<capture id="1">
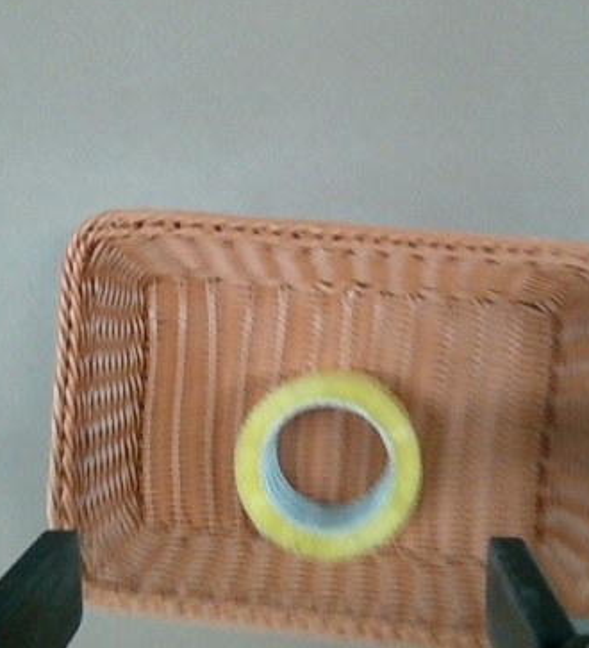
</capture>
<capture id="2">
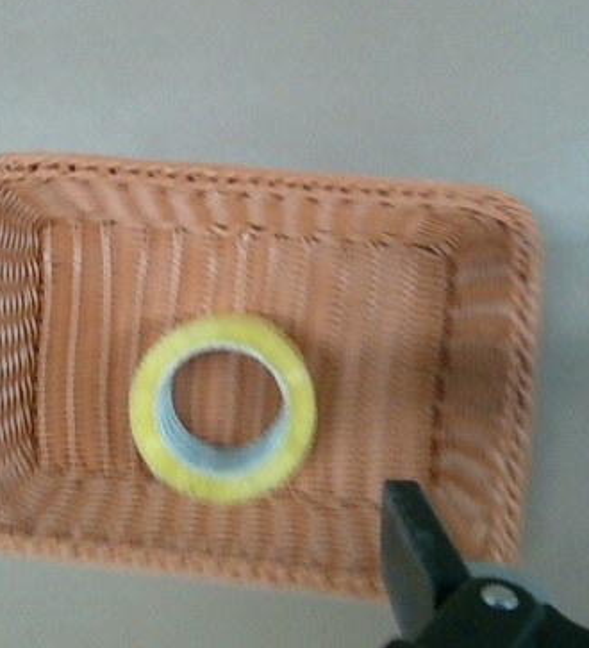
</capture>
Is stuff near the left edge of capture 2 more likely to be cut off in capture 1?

no

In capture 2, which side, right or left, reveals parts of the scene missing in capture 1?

right

